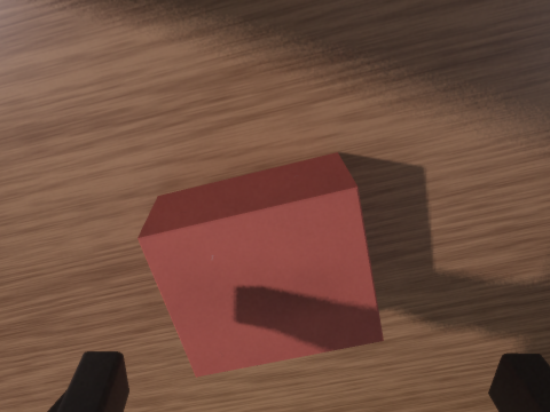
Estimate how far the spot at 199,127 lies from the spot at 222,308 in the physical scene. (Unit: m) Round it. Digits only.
0.06
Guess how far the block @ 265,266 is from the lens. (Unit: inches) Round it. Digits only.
5
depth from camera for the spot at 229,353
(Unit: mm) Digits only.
139
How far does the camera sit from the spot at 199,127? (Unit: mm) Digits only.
139
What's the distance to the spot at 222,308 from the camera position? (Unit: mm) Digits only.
132
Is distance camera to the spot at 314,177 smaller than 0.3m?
Yes
